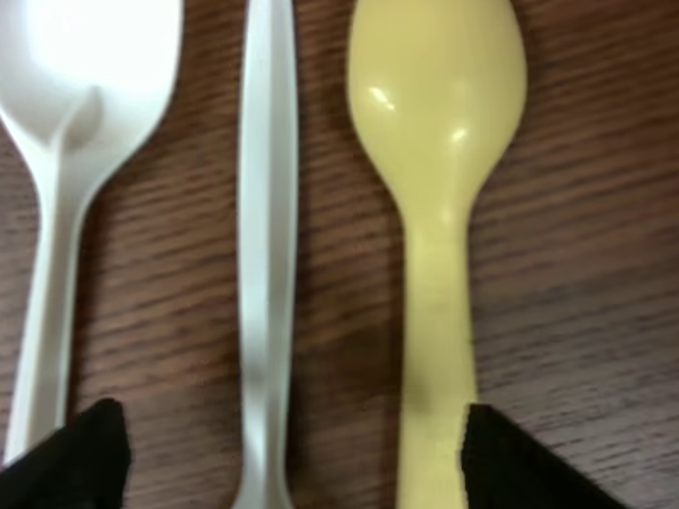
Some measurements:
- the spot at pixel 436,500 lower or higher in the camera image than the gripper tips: lower
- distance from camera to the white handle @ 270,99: 0.111 meters
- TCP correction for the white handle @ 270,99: 0.005 meters to the left, 0.048 meters up
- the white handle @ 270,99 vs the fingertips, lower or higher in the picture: higher
